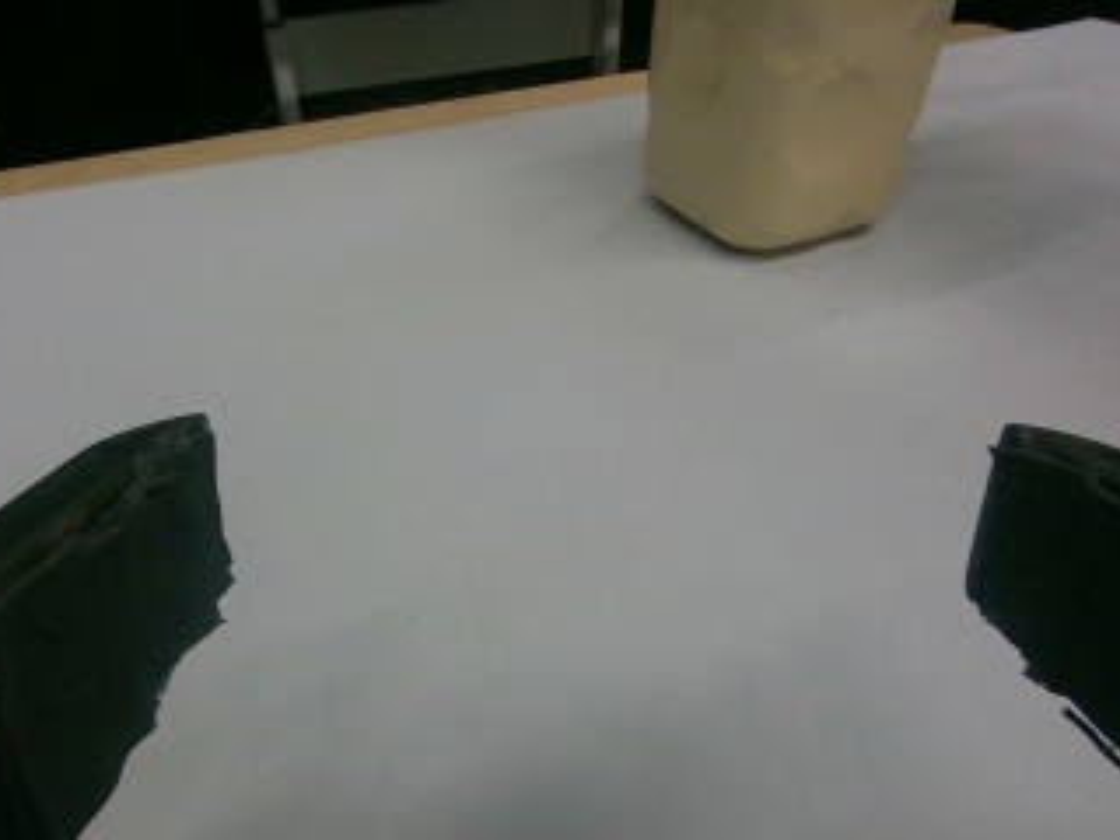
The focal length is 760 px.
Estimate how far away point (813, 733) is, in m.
0.150
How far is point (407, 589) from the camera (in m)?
0.177
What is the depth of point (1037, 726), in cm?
15.1
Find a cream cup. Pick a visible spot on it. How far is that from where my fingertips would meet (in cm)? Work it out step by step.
Where the fingertips would meet: pixel (589, 471), depth ≈ 11.4 cm
Cream cup: pixel (796, 110), depth ≈ 25.2 cm
Ahead = object depth − fingertip depth = 25.2 − 11.4 = 13.8 cm
Right of the fingertips ≈ 8.1 cm
Down from the fingertips ≈ -11.1 cm
Distance = √(ahead² + right² + down²) = √(13.8² + 8.1² + (-11.1)²) = 19.5 cm
